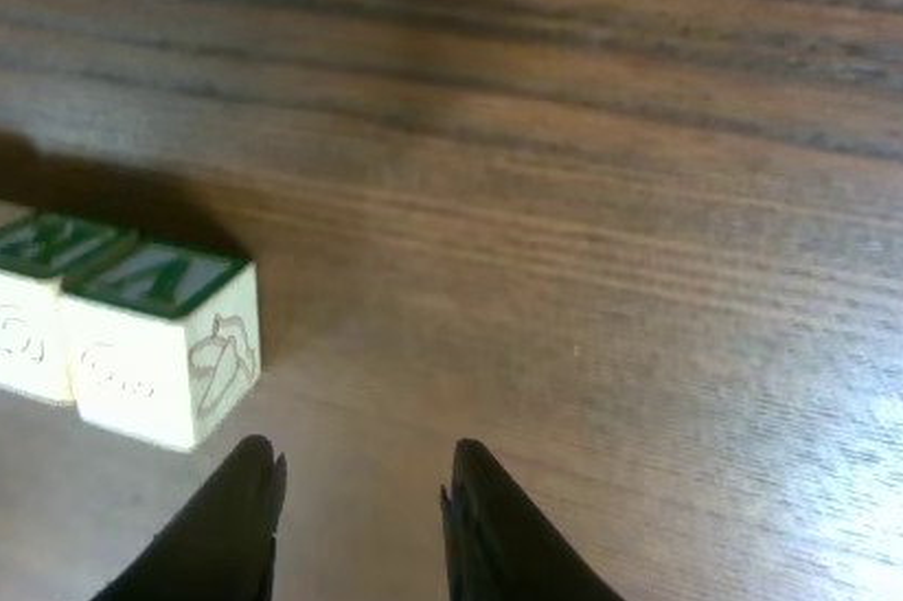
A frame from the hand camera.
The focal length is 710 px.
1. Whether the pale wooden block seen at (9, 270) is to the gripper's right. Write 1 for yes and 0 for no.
0
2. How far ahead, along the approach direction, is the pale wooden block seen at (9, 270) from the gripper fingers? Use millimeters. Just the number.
56
